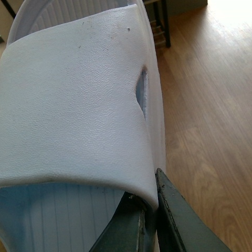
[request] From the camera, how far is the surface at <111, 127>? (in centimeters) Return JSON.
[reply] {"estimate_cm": 7.5}
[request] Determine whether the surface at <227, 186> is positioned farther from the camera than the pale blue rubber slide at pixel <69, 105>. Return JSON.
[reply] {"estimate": true}
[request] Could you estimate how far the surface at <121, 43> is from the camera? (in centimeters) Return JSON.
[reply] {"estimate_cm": 9.4}
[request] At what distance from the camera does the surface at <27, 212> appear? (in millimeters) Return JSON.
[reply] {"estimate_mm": 114}
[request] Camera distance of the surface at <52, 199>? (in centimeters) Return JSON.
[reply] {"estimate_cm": 12.3}
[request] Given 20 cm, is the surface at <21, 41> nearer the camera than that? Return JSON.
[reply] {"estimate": true}
